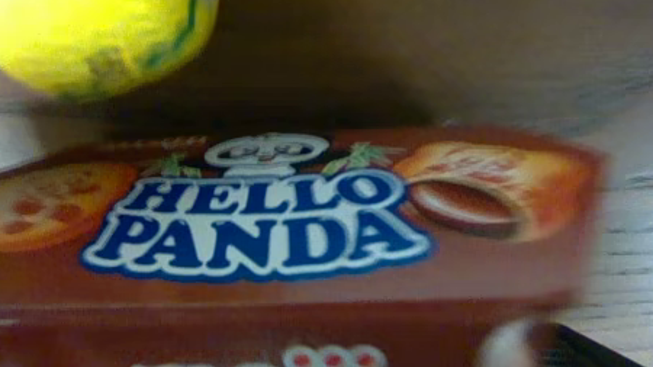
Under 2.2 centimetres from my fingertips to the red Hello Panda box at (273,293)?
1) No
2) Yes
1)

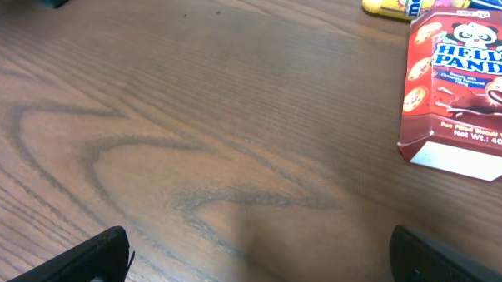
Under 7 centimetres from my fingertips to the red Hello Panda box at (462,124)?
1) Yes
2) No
2)

